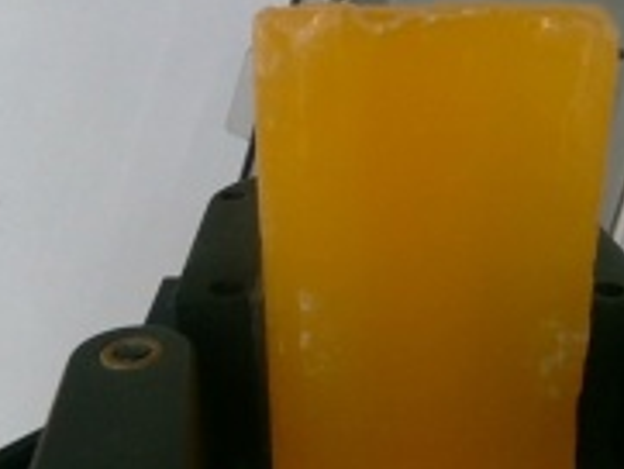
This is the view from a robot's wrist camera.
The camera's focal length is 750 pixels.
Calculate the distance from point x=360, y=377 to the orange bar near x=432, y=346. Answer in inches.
They're about 0.3in apart.

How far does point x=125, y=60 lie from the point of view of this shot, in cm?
Around 25.2cm.

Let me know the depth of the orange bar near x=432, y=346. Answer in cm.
Close to 7.5cm.

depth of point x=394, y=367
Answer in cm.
Estimated at 7.6cm.

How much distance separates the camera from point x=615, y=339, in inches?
I'd say 3.1in.

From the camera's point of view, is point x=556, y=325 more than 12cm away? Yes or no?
no

